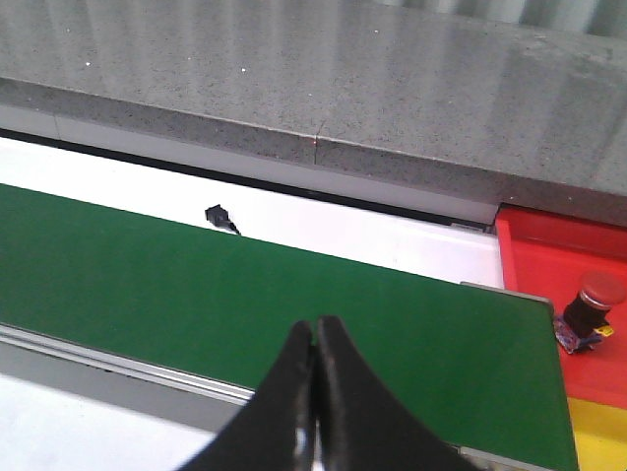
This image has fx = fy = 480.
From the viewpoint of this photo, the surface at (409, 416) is 2.9 inches away.
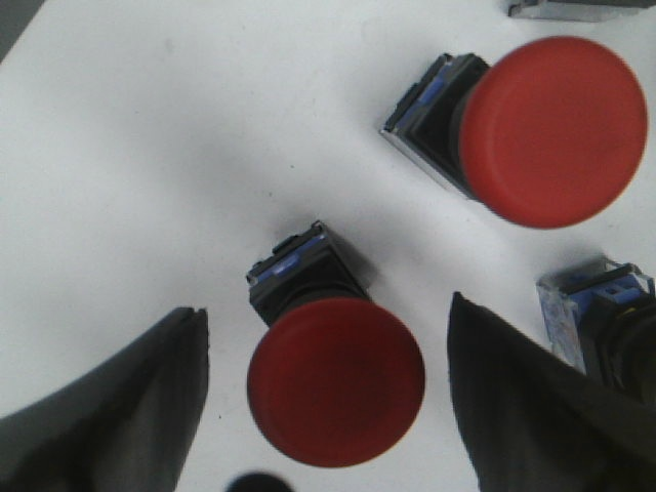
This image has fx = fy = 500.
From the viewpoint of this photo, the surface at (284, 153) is 6.7 inches away.
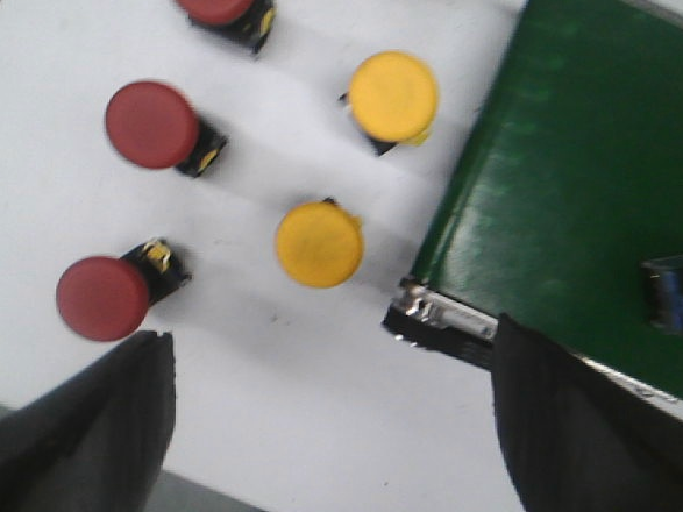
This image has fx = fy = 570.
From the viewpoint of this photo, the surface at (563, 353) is 4.1 inches away.
